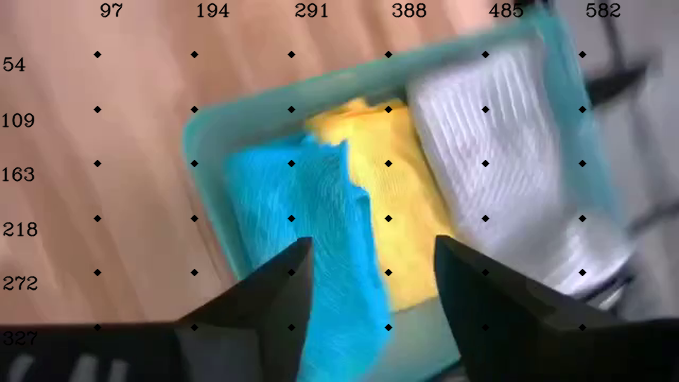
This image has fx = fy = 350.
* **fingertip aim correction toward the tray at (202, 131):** 107 millimeters left / 12 millimeters up
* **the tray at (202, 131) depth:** 232 millimeters
